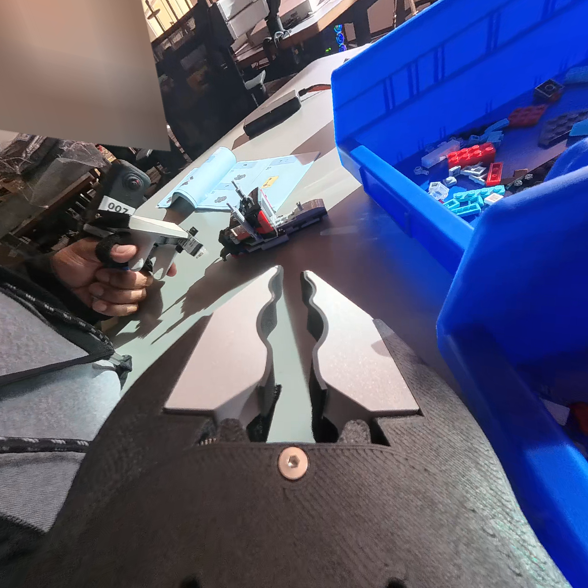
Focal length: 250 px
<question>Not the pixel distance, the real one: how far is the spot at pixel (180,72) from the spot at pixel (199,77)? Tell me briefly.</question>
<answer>Straight line: 90 millimetres.</answer>
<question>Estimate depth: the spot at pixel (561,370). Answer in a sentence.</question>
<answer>That's 119 millimetres.</answer>
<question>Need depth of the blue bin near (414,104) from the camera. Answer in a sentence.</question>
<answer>It's about 234 millimetres away.</answer>
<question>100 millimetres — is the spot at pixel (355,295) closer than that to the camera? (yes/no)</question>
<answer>No</answer>
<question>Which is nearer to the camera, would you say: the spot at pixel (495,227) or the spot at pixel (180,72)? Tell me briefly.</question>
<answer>The spot at pixel (495,227), it seems.</answer>
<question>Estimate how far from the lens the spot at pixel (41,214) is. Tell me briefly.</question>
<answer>1691 millimetres from the camera.</answer>
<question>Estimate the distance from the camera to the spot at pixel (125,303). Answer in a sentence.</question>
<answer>The depth is 302 millimetres.</answer>
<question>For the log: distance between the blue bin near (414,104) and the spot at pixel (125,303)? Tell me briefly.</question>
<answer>Roughly 379 millimetres in a straight line.</answer>
